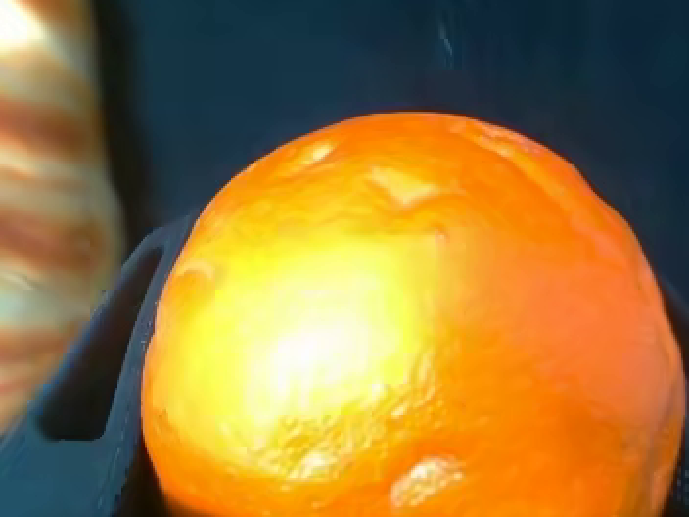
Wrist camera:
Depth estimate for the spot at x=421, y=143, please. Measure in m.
0.079 m

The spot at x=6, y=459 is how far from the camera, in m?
0.077 m

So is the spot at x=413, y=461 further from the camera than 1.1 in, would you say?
Yes

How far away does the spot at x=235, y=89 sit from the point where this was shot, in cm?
16.5 cm

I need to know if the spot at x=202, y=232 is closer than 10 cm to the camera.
Yes

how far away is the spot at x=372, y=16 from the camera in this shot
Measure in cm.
15.7 cm

